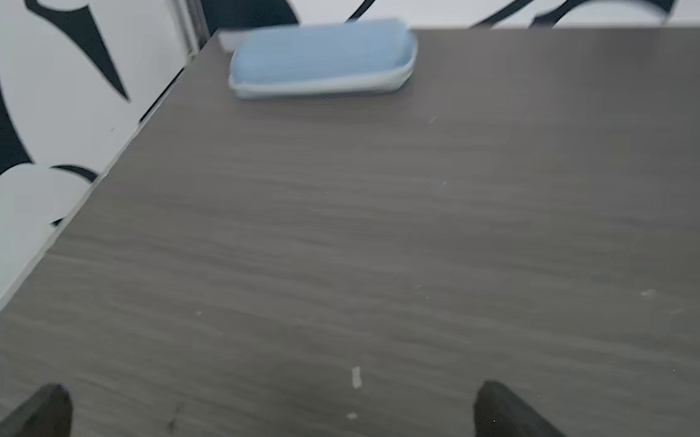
Depth of pixel x=203, y=19 from the viewer? A rough figure will do. Tell me briefly. Answer: Roughly 54 centimetres.
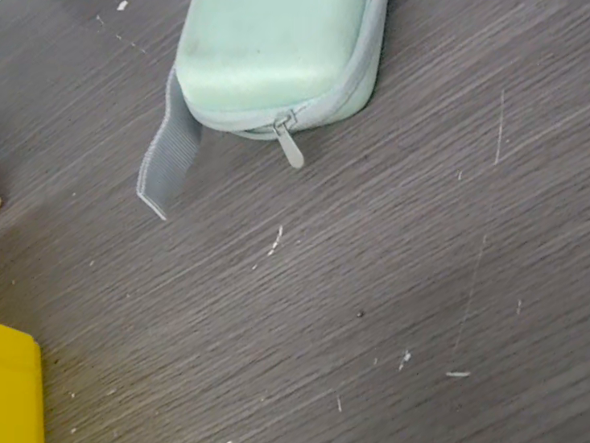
Depth of pixel x=283, y=215 from the viewer? A rough figure will do. Tell me briefly. Answer: Roughly 21 centimetres.
